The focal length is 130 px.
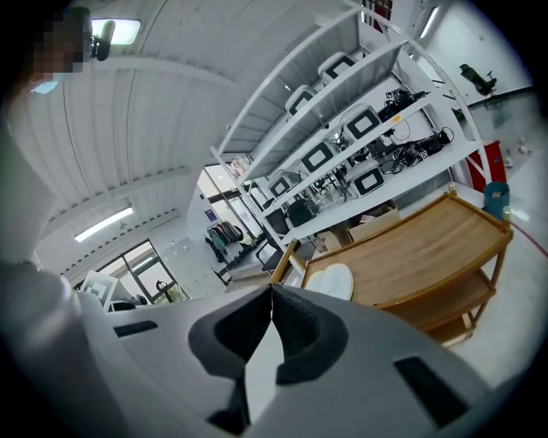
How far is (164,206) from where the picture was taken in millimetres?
2971

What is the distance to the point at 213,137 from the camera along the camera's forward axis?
187.4 cm

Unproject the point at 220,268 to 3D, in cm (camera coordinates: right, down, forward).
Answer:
(-168.9, 147.2, 387.7)

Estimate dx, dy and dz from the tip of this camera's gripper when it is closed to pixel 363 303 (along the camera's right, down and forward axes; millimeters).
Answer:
(233, 149, 147)

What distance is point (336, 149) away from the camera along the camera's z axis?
0.866 meters

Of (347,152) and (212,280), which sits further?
(212,280)

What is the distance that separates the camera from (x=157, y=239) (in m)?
3.010

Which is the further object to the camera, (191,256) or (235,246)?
(235,246)

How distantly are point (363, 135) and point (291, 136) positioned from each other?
60.6 centimetres

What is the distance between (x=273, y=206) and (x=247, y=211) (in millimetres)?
4856

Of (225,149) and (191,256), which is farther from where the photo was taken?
(191,256)

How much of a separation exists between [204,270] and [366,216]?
3.704 m

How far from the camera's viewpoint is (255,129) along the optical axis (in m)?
1.273

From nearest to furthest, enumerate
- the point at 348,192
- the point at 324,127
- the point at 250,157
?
the point at 348,192, the point at 324,127, the point at 250,157

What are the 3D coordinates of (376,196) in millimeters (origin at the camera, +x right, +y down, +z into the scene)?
(762, -193, 801)

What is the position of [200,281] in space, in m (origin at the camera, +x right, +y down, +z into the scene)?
(-1.901, 1.543, 2.988)

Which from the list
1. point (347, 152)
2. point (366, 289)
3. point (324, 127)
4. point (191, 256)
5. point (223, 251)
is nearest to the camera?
point (366, 289)

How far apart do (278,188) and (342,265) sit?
108.0 cm

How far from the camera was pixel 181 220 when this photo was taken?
11.969ft

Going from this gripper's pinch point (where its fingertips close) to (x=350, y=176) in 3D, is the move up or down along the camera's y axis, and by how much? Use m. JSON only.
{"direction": "up", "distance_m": 0.421}

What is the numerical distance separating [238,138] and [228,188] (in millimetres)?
4694

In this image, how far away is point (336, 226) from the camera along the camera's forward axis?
1116mm

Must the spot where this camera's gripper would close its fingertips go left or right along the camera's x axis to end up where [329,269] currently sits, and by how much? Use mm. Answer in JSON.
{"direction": "right", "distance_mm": 202}

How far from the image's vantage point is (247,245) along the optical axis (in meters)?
4.945

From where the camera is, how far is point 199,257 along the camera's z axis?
321.3cm

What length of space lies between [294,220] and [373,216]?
2.636 feet

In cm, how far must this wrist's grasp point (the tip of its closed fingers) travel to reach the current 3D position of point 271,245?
187.1
